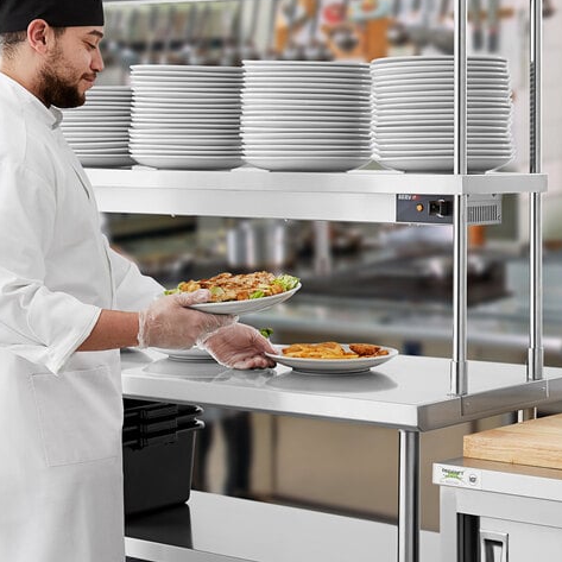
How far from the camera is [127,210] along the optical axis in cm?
483

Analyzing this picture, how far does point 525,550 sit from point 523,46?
4465 mm

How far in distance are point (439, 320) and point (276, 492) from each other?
1.18 m

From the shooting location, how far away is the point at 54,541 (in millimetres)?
3998

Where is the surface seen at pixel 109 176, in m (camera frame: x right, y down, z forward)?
(-0.38, -0.23, 4.78)

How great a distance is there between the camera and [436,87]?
413 cm

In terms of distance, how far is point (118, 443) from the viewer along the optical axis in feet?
13.5

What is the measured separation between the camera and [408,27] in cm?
829

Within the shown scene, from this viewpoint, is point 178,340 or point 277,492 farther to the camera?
point 277,492

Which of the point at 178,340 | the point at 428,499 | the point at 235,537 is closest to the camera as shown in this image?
the point at 178,340

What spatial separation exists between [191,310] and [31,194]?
1.23ft

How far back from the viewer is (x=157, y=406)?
5151 mm

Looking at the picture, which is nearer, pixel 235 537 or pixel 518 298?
pixel 235 537

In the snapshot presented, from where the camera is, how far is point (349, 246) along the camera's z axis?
8868mm

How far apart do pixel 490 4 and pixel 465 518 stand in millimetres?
4280

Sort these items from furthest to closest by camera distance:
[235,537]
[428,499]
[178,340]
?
[428,499], [235,537], [178,340]

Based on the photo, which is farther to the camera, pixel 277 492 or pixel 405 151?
pixel 277 492

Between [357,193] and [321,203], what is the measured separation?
164 millimetres

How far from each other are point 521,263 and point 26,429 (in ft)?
14.9

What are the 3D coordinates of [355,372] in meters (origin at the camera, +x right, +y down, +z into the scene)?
(0.16, 0.19, 4.47)

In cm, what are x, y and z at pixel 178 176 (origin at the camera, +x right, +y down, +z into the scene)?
(-22, -23, 460)

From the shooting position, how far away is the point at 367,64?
174 inches

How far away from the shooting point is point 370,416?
3941 millimetres
